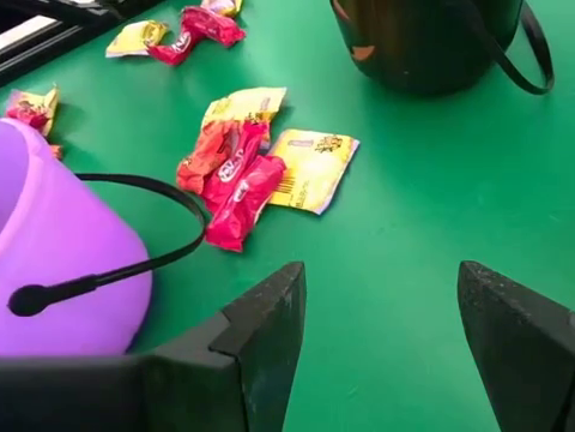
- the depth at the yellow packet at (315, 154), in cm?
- 33.1 cm, roughly.
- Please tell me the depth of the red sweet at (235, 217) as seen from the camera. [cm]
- Estimated at 30.0 cm.
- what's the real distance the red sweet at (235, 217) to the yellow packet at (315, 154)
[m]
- I'd say 0.086 m.
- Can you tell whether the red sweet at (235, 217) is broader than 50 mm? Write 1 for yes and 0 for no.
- 0
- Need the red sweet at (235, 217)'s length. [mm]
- Looks like 82 mm.
